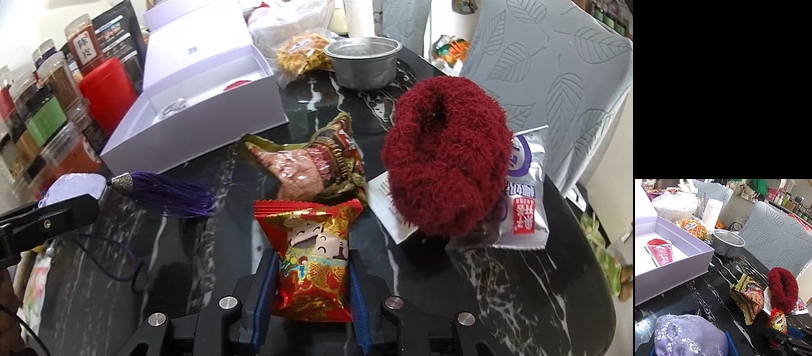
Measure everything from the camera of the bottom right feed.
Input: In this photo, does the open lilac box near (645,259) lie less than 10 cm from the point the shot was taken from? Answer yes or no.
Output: no
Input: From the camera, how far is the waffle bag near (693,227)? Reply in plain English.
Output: Along the camera's viewing axis, the waffle bag near (693,227) is 38.3 cm out.
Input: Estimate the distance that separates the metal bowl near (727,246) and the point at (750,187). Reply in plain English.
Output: As the crow flies, the metal bowl near (727,246) to the point at (750,187) is 243.3 cm.
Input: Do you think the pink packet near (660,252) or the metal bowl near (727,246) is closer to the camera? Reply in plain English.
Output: Comparing the pink packet near (660,252) and the metal bowl near (727,246), the smaller distance from the camera belongs to the pink packet.
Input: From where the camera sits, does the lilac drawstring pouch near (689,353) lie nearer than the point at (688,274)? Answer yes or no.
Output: yes
